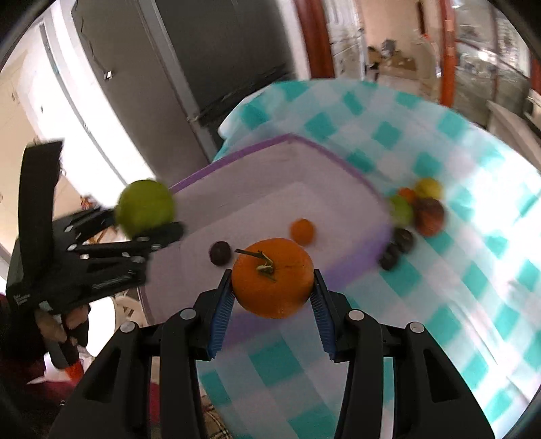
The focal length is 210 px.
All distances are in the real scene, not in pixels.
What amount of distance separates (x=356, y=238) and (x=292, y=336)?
18.4cm

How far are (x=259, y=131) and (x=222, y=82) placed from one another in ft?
1.394

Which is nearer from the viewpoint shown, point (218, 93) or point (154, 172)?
point (218, 93)

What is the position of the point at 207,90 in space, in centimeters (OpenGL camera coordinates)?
(-20.9, 44.0, -54.8)

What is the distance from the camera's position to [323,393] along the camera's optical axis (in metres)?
0.201

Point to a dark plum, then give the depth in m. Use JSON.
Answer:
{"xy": [220, 253], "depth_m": 0.345}

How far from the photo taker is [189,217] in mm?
386

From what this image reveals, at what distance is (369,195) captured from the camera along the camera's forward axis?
249 millimetres

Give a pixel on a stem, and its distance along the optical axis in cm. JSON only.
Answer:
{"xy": [264, 268], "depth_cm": 9.9}

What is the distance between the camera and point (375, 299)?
0.263m

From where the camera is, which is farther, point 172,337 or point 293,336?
point 293,336

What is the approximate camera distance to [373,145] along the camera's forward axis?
39.1 cm

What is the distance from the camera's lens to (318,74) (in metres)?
0.964

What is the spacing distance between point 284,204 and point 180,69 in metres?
0.510

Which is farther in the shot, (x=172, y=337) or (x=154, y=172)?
(x=154, y=172)

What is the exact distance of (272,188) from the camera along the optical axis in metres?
0.425

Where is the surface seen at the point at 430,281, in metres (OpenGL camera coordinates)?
(0.252, -0.087, -0.249)

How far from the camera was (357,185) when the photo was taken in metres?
0.264

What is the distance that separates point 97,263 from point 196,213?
0.942 feet
